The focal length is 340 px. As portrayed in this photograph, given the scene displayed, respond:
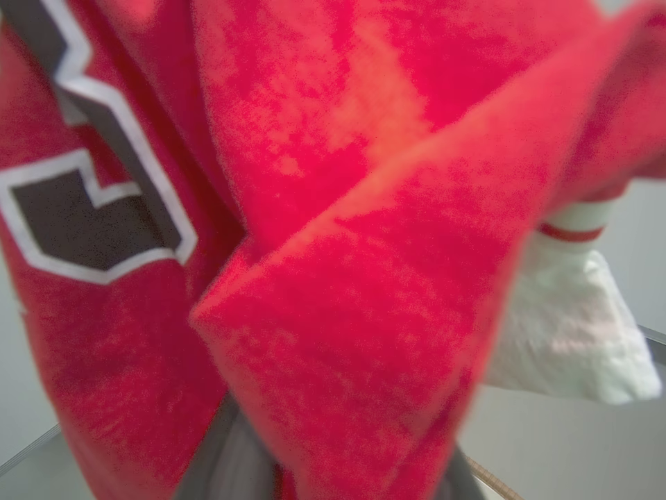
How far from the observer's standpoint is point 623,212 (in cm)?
49.8

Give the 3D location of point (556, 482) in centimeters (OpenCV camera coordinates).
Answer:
(30.8, 32.2, 47.1)

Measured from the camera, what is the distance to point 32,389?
1.458 feet

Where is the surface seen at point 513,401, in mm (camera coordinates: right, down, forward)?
(296, 250, 569)

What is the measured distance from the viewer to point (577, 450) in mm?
503

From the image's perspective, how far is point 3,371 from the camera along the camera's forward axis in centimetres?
40.4

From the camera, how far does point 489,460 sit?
1.645 feet

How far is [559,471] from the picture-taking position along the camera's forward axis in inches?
19.02

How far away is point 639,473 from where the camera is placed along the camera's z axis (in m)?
0.470

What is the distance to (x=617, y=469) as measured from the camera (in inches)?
18.78

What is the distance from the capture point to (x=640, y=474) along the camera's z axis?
0.469m
